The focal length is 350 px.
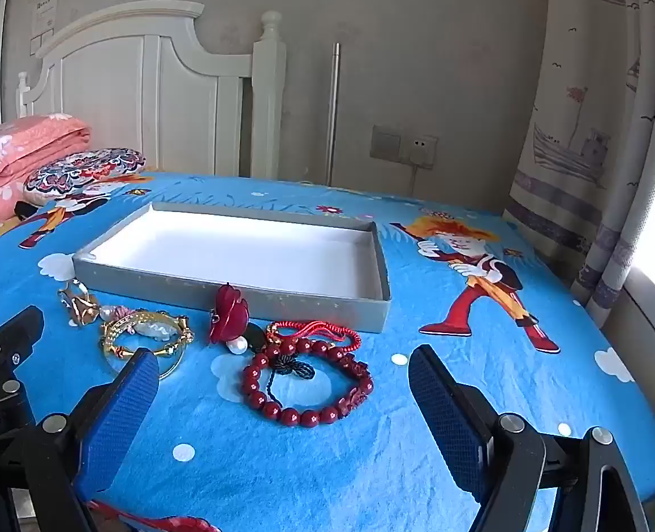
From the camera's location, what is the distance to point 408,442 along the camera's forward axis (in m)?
0.189

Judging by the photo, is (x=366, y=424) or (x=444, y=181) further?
(x=444, y=181)

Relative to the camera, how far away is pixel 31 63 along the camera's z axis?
108.7 cm

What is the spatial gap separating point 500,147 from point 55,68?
5.757ft

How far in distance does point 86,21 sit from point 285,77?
0.883 meters

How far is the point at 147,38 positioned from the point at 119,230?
3.151 ft

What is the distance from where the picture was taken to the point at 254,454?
0.563 feet

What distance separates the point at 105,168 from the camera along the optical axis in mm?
727

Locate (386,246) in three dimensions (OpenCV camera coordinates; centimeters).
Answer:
(7.5, -2.4, 43.5)

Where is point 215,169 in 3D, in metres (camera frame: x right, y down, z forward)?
(-0.341, -0.301, 1.012)

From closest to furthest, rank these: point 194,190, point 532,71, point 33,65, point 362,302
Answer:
point 362,302
point 194,190
point 532,71
point 33,65

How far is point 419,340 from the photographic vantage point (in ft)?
0.917

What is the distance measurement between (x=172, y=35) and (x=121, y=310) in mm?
1031

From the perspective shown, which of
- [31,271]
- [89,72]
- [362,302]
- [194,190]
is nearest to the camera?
[362,302]

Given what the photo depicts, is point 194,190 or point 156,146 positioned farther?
point 156,146

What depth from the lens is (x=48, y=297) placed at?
0.255 m

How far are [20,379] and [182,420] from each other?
13.5cm

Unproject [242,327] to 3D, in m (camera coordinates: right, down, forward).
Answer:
(-0.058, 0.042, 0.234)

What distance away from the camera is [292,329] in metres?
0.272

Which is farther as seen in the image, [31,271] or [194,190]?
[194,190]

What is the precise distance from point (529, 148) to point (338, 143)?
1.696ft

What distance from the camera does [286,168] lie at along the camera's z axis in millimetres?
994

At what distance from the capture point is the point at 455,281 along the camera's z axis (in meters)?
0.378
